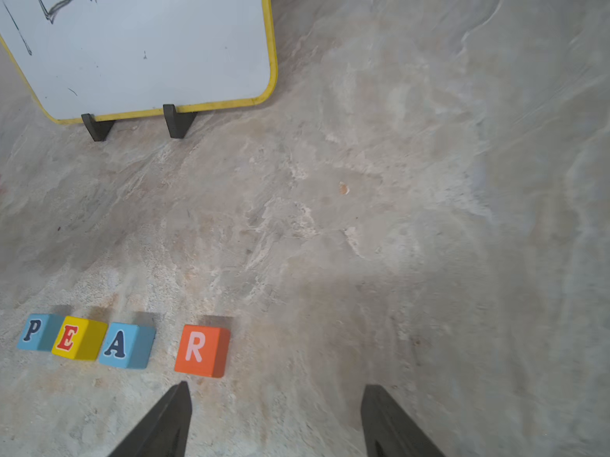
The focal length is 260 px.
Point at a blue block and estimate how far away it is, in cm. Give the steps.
Pixel: (127, 345)
Edges: (103, 341), (150, 350)
Size in the image = sqrt((150 - 103)**2 + (350 - 341)**2) = 48 px
Actual size ~ 3.5 cm
Distance from the camera = focal length * actual size / size in the image = 260 * 3.5 / 48 = 19.0 cm
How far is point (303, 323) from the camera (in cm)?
17.8
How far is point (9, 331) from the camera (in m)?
0.27
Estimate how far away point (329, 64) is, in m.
0.27
